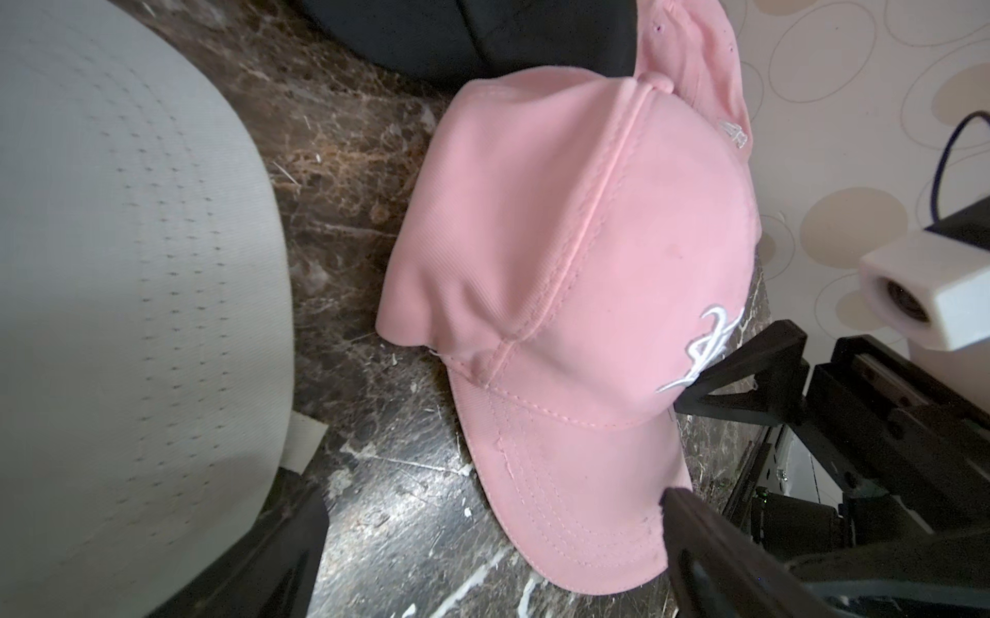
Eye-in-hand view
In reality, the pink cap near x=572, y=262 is 13.1 centimetres wide.
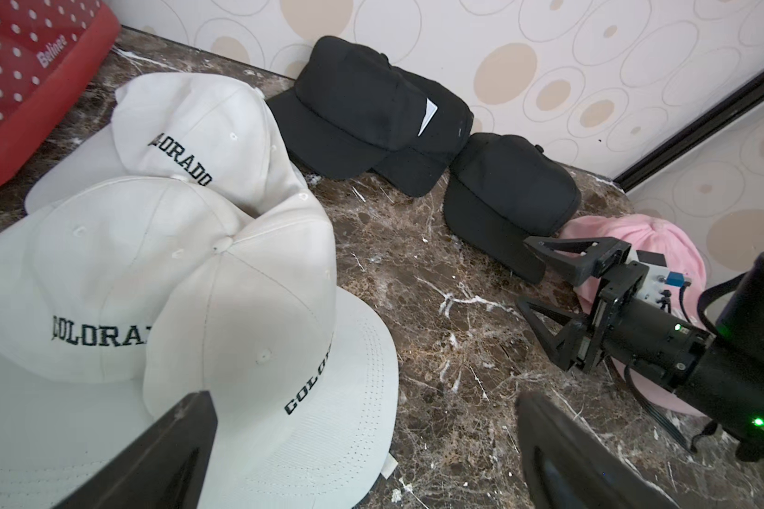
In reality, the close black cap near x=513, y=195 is 18.2 centimetres wide.
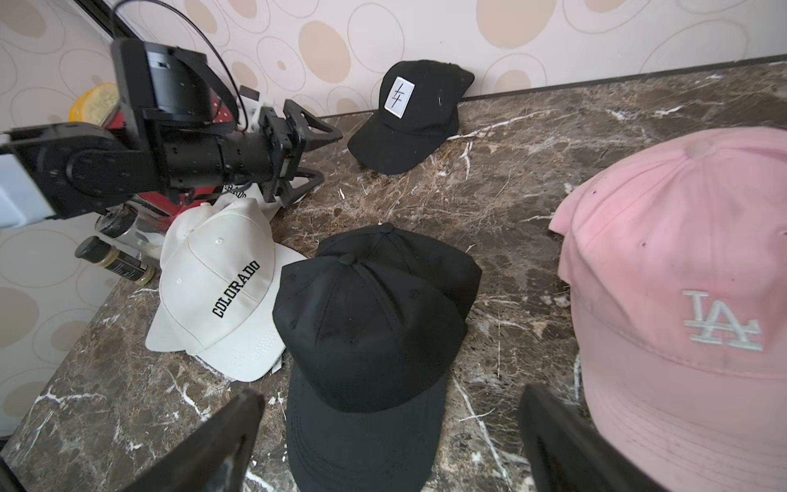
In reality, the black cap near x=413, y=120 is 13.9 centimetres wide.
